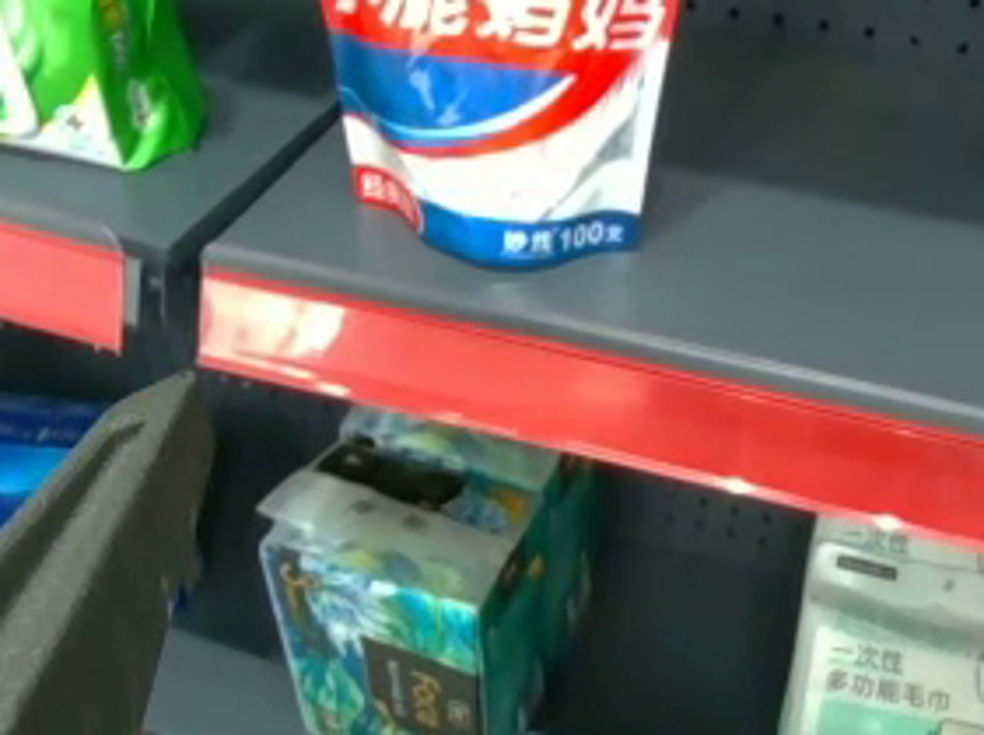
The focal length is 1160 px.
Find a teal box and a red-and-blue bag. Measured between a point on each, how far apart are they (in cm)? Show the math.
Teal box: pixel (425, 603), depth ≈ 57.8 cm
Red-and-blue bag: pixel (495, 36), depth ≈ 40.4 cm
Offset across the image ≈ 22.2 cm
Depth offset = 57.8 − 40.4 = 17.4 cm
Straight-line distance = √(offset across the image² + depth offset²) = √(22.2² + 17.4²) = 28.2 cm
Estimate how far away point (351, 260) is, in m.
0.437
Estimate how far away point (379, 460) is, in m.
0.637
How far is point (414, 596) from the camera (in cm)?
57.8
